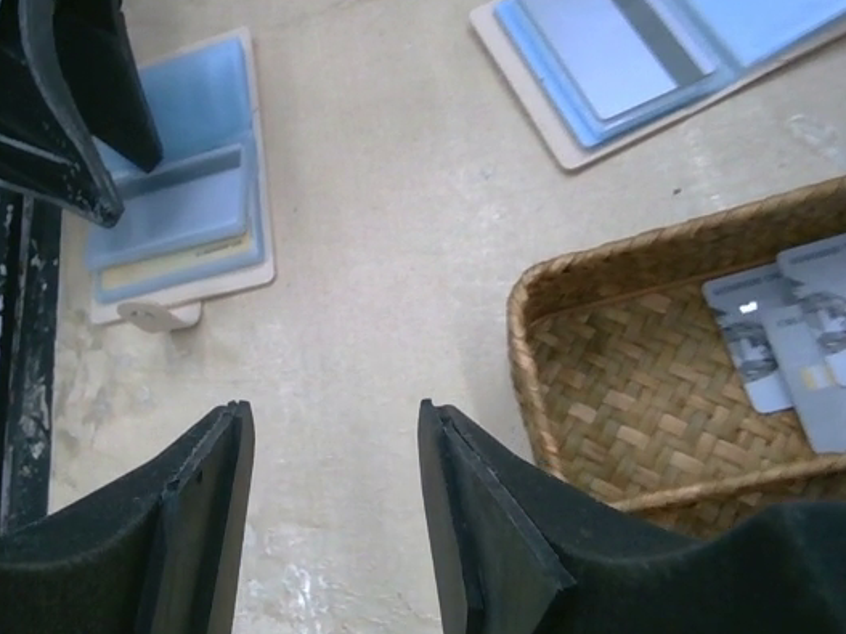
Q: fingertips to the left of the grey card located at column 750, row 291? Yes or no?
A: Yes.
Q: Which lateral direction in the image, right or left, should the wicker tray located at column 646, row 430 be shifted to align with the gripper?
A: Left.
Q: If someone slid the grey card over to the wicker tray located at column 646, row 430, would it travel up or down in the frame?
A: Down.
